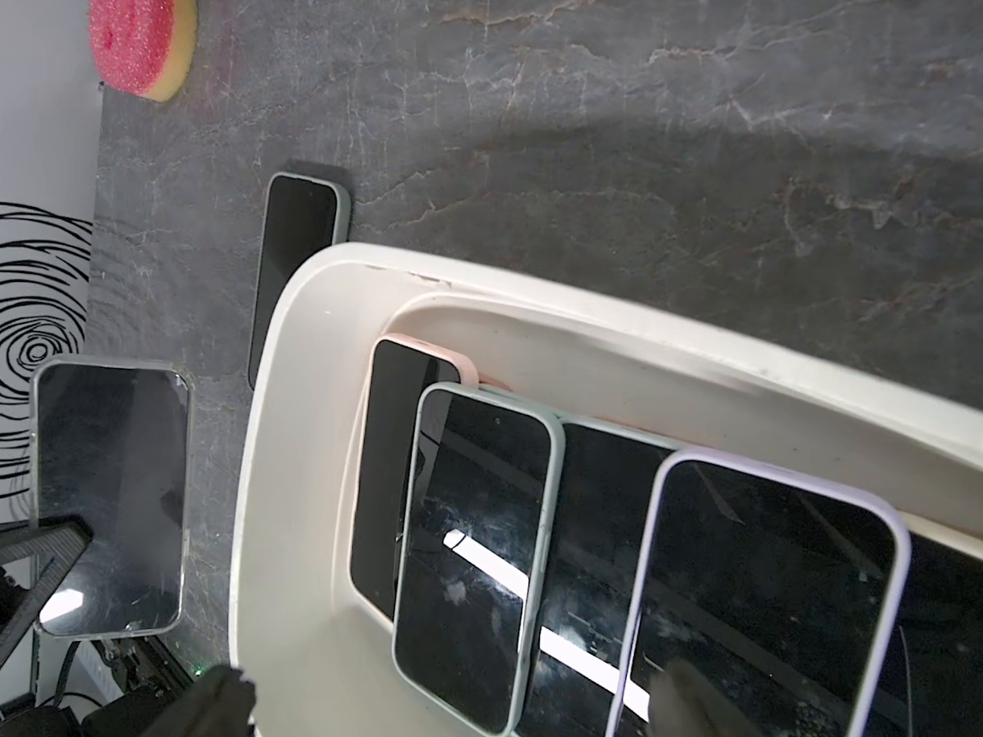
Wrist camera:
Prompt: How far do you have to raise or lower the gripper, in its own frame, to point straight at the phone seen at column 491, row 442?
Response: down: 0.041 m

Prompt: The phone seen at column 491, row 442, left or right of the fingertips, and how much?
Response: right: 0.016 m

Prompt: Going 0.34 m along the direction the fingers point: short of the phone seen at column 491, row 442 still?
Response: no

